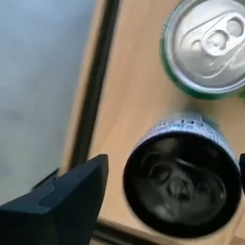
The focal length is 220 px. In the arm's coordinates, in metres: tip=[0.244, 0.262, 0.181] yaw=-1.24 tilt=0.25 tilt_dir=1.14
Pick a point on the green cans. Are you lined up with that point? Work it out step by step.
Green cans: pixel (215, 45)
Going straight down, the gripper lands at: (170, 163)
Gap right in the picture ≈ 0.020 m
Gap up in the picture ≈ 0.060 m
Picture right, in the arm's axes = (cos(yaw), sin(yaw)) = (cos(-1.24), sin(-1.24)) = (0.325, -0.946)
Picture up, in the arm's axes = (-sin(yaw), cos(yaw)) = (0.946, 0.325)
Move = gap right * picture right + gap up * picture up = 0.020 * (0.325, -0.946) + 0.060 * (0.946, 0.325) = (0.063, 0.001) m
Target = tip + move = (0.244, 0.262) + (0.063, 0.001) = (0.307, 0.263) m
Distance to move = sqrt(0.063^2 + 0.001^2) = 0.063 m
Lined up (within 0.02 m)? 0.063 >= 0.02, so no
